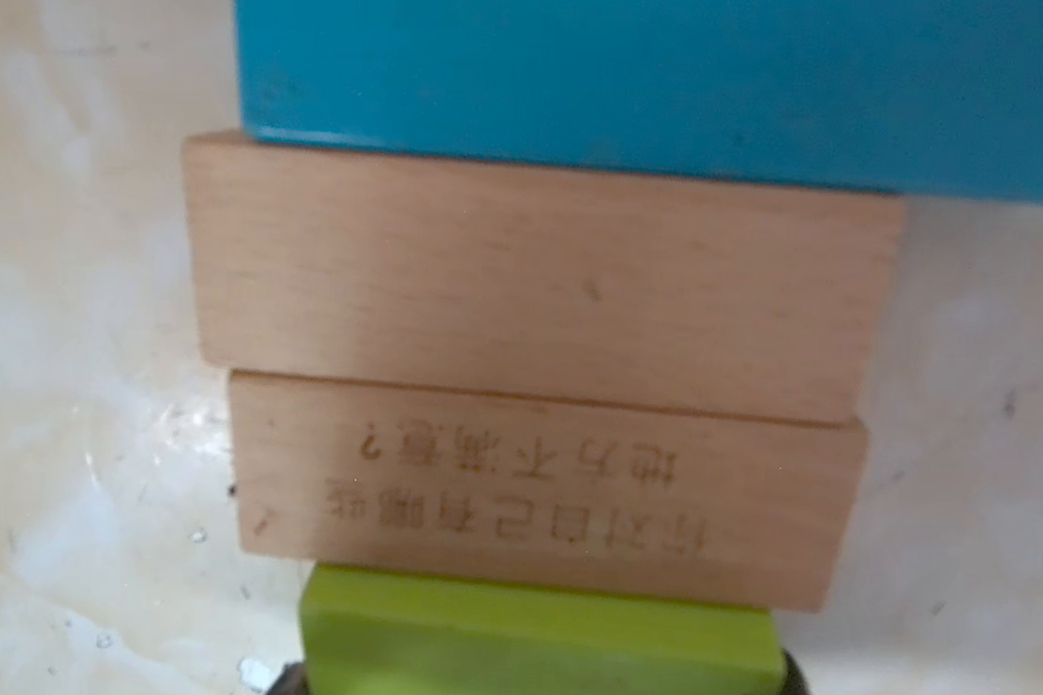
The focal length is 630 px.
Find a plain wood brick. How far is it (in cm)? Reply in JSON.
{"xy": [537, 277], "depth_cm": 6.7}
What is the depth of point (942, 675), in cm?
10.1
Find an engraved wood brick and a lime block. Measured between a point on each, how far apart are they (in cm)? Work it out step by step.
Engraved wood brick: at (549, 490), depth ≈ 7.5 cm
Lime block: at (537, 637), depth ≈ 7.8 cm
Difference across the image ≈ 1.8 cm
Depth difference = 7.8 - 7.5 = 0.3 cm
Straight-line distance = √(difference across the image² + depth difference²) = √(1.8² + 0.3²) = 1.8 cm
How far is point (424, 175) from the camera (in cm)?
6.4
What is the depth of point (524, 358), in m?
0.070
